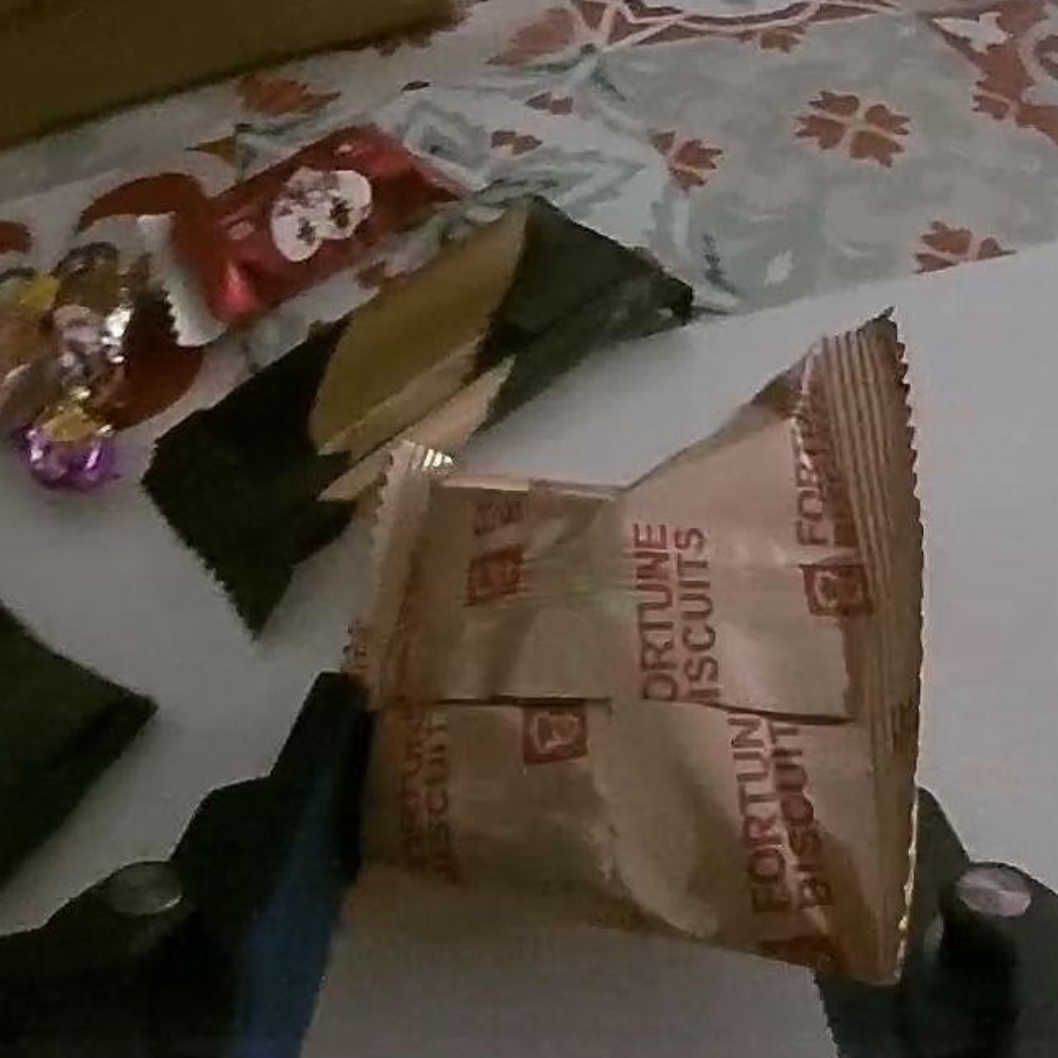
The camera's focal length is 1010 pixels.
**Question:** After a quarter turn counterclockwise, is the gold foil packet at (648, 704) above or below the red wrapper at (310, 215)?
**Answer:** above

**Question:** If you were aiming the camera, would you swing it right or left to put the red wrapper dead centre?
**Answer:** left

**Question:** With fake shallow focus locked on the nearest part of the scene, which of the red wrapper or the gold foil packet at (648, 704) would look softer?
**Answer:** the red wrapper

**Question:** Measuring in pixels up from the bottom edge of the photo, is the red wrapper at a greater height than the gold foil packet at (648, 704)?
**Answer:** yes

